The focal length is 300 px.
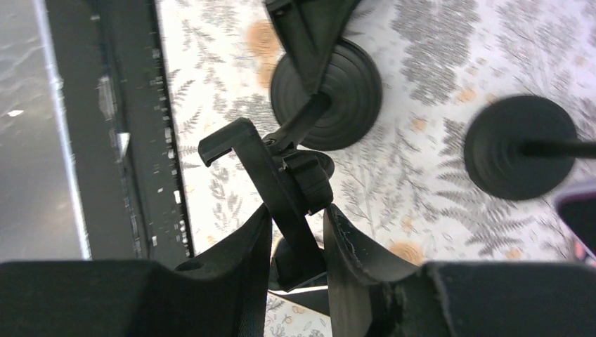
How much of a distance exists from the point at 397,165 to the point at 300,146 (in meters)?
0.11

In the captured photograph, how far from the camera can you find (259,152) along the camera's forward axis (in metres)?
0.13

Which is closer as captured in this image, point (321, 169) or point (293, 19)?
point (321, 169)

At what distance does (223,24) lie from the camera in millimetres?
332

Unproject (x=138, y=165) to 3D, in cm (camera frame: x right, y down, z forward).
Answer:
(-18.6, -0.8, 34.8)

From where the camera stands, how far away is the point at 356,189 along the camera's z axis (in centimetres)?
33.7

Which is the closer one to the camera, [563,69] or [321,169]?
[321,169]

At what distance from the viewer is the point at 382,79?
1.073ft

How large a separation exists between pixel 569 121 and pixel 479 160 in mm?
95

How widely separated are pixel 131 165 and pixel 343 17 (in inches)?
10.93

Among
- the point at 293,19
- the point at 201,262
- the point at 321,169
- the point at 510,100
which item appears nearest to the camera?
the point at 201,262

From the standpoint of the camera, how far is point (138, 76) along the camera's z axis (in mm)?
340

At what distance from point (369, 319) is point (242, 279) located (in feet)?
0.09

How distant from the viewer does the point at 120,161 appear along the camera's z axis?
347 millimetres

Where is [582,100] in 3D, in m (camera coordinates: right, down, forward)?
(0.297, -0.076, 0.317)

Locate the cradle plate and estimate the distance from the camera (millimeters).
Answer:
[270, 172], 128 millimeters

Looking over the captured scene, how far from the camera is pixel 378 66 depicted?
326mm

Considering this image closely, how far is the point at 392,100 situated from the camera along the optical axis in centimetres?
32.8
